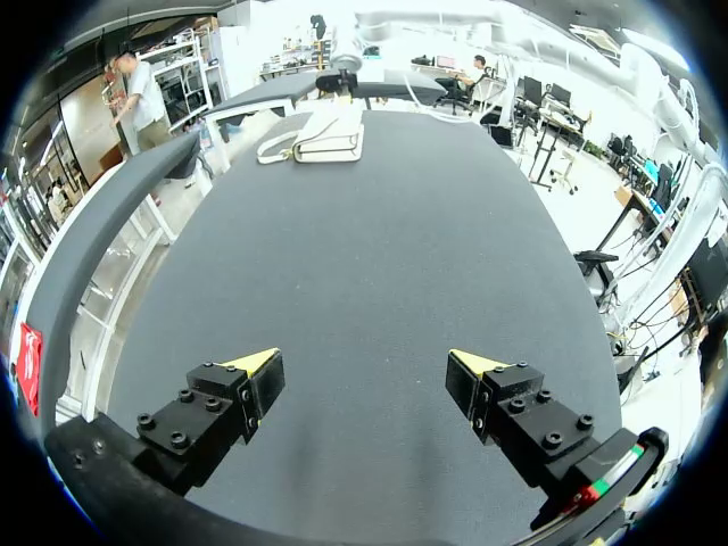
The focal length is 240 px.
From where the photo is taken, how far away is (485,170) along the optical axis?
455mm

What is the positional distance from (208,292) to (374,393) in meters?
0.241

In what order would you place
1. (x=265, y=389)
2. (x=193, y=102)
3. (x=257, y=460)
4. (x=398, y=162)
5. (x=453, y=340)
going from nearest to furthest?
(x=265, y=389) < (x=257, y=460) < (x=453, y=340) < (x=398, y=162) < (x=193, y=102)

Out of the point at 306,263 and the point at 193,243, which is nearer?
the point at 306,263

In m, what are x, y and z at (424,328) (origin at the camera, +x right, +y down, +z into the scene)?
(0.064, 0.060, 0.242)

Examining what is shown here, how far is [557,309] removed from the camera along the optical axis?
0.800 ft

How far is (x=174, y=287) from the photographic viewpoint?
27.6cm

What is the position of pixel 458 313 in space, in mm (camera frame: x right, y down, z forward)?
(106, 47, 251)

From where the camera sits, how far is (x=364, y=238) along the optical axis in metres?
0.324

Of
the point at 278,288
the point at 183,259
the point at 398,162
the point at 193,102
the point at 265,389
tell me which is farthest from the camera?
the point at 193,102

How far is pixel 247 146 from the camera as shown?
2437 mm

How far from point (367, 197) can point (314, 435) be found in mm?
341

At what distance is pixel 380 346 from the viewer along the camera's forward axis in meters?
0.232

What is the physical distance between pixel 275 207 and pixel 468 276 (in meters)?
0.312

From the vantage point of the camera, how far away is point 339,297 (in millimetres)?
268

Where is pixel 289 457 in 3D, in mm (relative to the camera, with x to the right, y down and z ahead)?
(-67, 169, 162)

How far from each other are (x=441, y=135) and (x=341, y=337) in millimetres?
603

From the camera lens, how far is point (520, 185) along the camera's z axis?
42.3cm

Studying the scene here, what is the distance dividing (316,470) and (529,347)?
256 mm

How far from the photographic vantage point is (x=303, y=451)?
0.167m

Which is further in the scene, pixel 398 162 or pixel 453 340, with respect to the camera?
pixel 398 162

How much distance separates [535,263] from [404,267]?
8.10 inches

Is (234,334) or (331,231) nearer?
(234,334)
